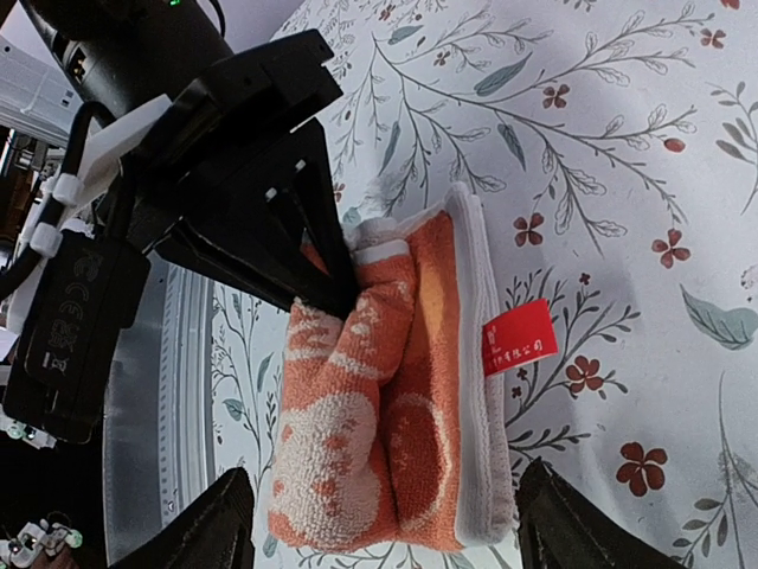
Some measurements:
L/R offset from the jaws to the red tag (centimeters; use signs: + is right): 3.9
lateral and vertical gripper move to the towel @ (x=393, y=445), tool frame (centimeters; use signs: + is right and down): 0.3, 2.4
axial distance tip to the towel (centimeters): 3.6
